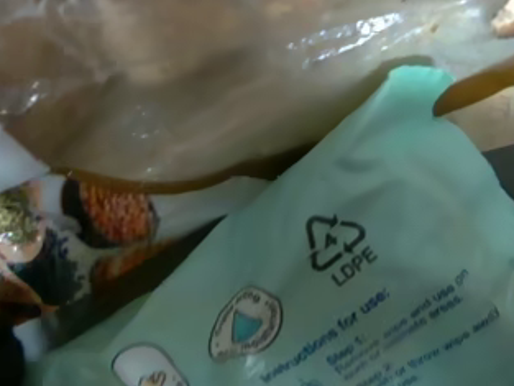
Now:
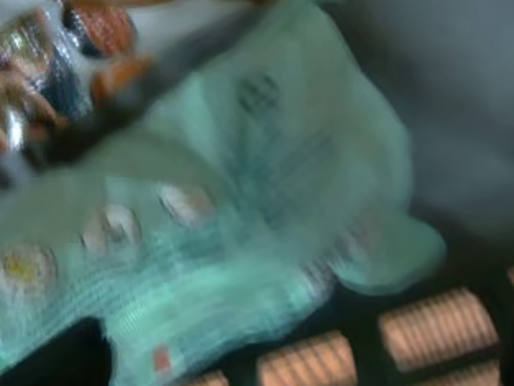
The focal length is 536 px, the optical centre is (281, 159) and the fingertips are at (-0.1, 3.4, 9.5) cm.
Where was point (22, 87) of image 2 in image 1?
[1, 270]
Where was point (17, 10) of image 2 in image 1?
[2, 185]
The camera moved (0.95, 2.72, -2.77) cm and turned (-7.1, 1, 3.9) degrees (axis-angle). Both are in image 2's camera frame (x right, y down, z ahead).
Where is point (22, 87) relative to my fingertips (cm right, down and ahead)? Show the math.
In image 1: (1, 270)
Lens distortion: small
With the camera's turn undone = (1, 270) rotated by (7.1, -1, -3.9) degrees = (1, 222)
Disparity in y = 222 - 87 = 135 px
Pixels from centre = 222 - 159 = 63 px
Depth = (focal length * move down - pixels from centre * move ahead) / disparity = (536 * 2.72 - 63 * (-2.77)) / 135 = (1457.92 - (-174.51)) / 135 = 1632.43 / 135 = 12.1 cm
Right of the camera = (x - centre x) * depth / focal length = (22 - 281) * 12.1 / 536 = -5.8 cm
Down from the camera = (y - centre y) * depth / focal length = (87 - 159) * 12.1 / 536 = -1.6 cm
Offset = (right, down, depth) - fingertips = (-5.8, -1.6, 12.1) - (-0.1, 3.4, 9.5) = (-5.7, -5.0, 2.6) cm
If I closed now, would that point be between the fingertips? no
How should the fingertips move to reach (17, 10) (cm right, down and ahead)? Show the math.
In image 1: (2, 185)
Lens distortion: small
With the camera's turn undone = (2, 185) rotated by (7.1, -1, -3.9) degrees = (-10, 138)
Disparity in y = 138 - 10 = 128 px
Pixels from centre = 138 - 159 = -21 px
Depth = (focal length * move down - pixels from centre * move ahead) / disparity = (536 * 2.72 - (-21) * (-2.77)) / 128 = (1457.92 - 58.17) / 128 = 1399.75 / 128 = 10.9 cm
Right of the camera = (x - centre x) * depth / focal length = (17 - 281) * 10.9 / 536 = -5.4 cm
Down from the camera = (y - centre y) * depth / focal length = (10 - 159) * 10.9 / 536 = -3.0 cm
Offset = (right, down, depth) - fingertips = (-5.4, -3.0, 10.9) - (-0.1, 3.4, 9.5) = (-5.3, -6.4, 1.4) cm
If I closed now, would that point be between the fingertips? no
